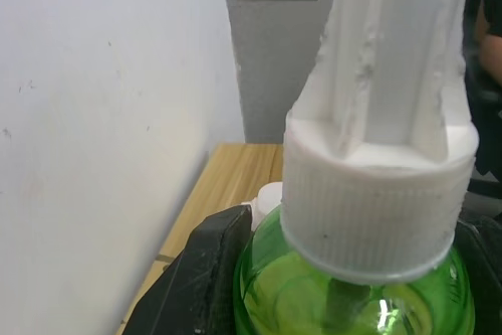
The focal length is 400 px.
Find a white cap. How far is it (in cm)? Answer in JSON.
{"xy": [382, 140], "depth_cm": 5.6}
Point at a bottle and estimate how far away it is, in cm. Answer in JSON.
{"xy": [355, 313], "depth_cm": 6.2}
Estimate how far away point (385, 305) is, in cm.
6.3
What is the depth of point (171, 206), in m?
0.442
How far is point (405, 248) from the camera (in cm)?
5.7
